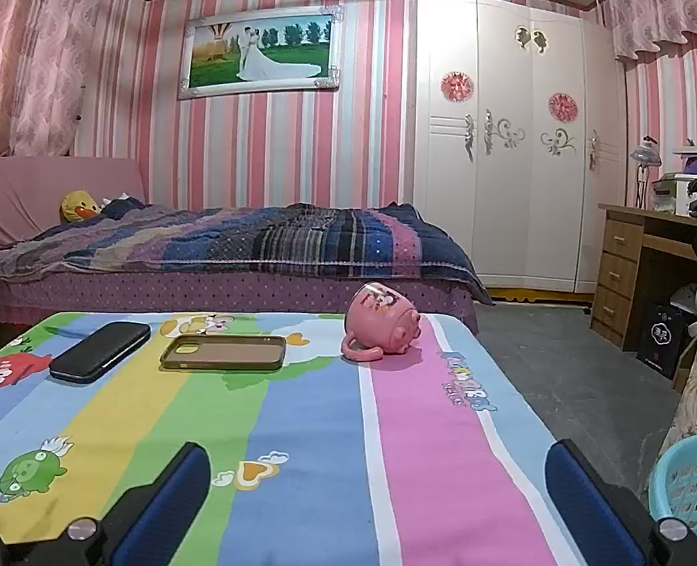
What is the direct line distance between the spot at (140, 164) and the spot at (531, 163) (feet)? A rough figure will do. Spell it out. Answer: Ten feet.
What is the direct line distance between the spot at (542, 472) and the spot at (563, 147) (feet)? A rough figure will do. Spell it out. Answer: Nine feet.
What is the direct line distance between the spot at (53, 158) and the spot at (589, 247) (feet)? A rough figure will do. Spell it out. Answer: Twelve feet.
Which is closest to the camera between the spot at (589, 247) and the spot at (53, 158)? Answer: The spot at (53, 158).
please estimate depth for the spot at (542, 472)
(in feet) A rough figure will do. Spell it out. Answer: One foot.
